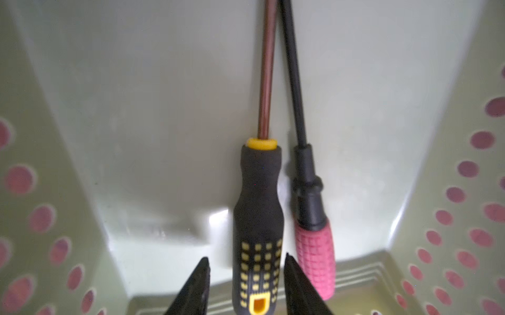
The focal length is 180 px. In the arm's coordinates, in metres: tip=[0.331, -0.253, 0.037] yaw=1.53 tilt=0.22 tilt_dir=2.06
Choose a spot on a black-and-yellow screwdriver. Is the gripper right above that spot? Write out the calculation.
Black-and-yellow screwdriver: at (256, 218)
Where the gripper would land: (249, 260)
Gap right in the image: about 0.003 m
Gap up in the image: about 0.027 m
Image right, in the arm's axes = (cos(yaw), sin(yaw)) = (cos(1.53), sin(1.53)) = (0.041, 0.999)
Image up, in the arm's axes = (-sin(yaw), cos(yaw)) = (-0.999, 0.041)
Move = gap right * image right + gap up * image up = 0.003 * (0.041, 0.999) + 0.027 * (-0.999, 0.041) = (-0.027, 0.004) m
New position = tip + move = (0.331, -0.253) + (-0.027, 0.004) = (0.304, -0.249) m
Length of the move = sqrt((-0.027)^2 + 0.004^2) = 0.027 m
Lined up (within 0.02 m)? 0.027 >= 0.02, so no
